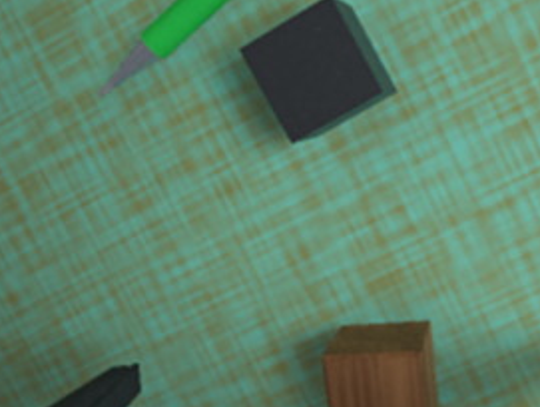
### how far is the block at (317, 68) from the cube at (381, 386) in real life
A: 7.5 cm
B: 4.4 cm
A: 7.5 cm

### Which one is less deep in the scene, pixel (250, 164) or the cube at (381, 386)?
A: pixel (250, 164)
B: the cube at (381, 386)
B: the cube at (381, 386)

### Check if pixel (256, 202) is closer to camera than the block at (317, 68).
A: Yes
B: No
B: No

### Can you tell how far pixel (106, 110) is from the camera?
A: 11.4 cm
B: 20.0 cm
B: 20.0 cm

### How far does pixel (112, 226) sit from pixel (106, 110)?
A: 5.5 cm
B: 16.7 cm
C: 3.2 cm
D: 9.6 cm
C: 3.2 cm

### Please tell me the depth of pixel (210, 388) as seen from the camera.
A: 20.4 cm
B: 9.6 cm
C: 4.5 cm
A: 20.4 cm

